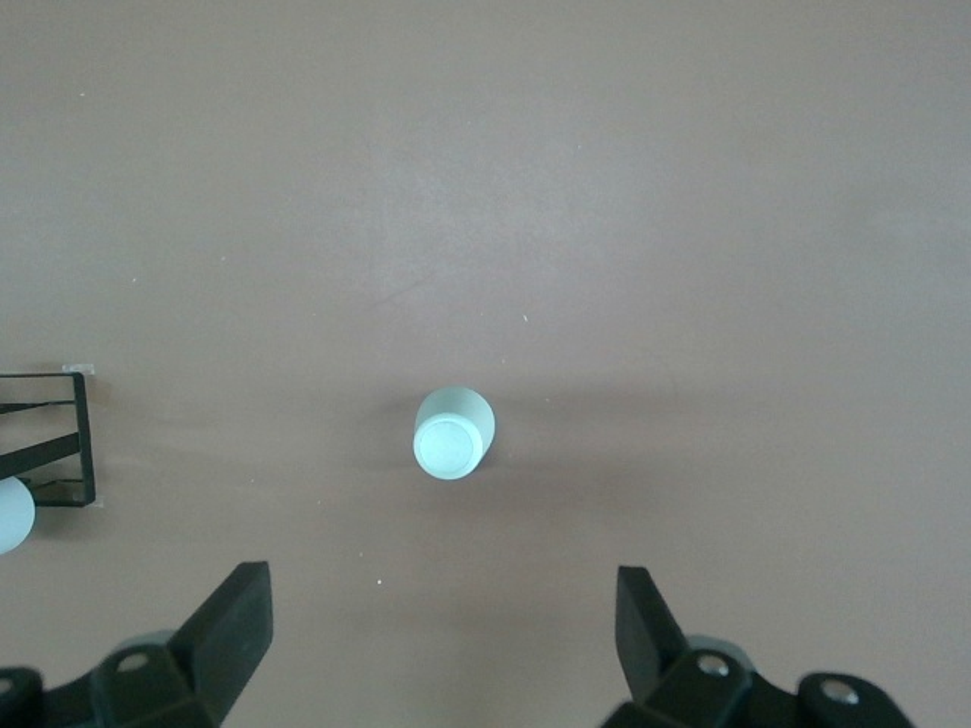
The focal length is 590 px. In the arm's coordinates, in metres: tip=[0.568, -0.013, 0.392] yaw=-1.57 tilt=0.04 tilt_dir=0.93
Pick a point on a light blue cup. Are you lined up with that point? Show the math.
Light blue cup: pixel (457, 420)
Going straight down, the gripper lands at: (486, 389)
Gap right in the image ≈ -0.022 m
Gap up in the image ≈ -0.014 m
Image right, in the arm's axes = (cos(yaw), sin(yaw)) = (cos(-1.57), sin(-1.57)) = (0.001, -1.000)
Image up, in the arm's axes = (-sin(yaw), cos(yaw)) = (1.000, 0.001)
Move = gap right · image right + gap up · image up = -0.022 · (0.001, -1.000) + (-0.014) · (1.000, 0.001) = (-0.014, 0.022) m
New position = tip + move = (0.568, -0.013) + (-0.014, 0.022) = (0.554, 0.009) m
Distance to move = √((-0.014)² + 0.022²) = 0.026 m
Lined up (within 0.02 m)? 0.026 ≥ 0.02, so no
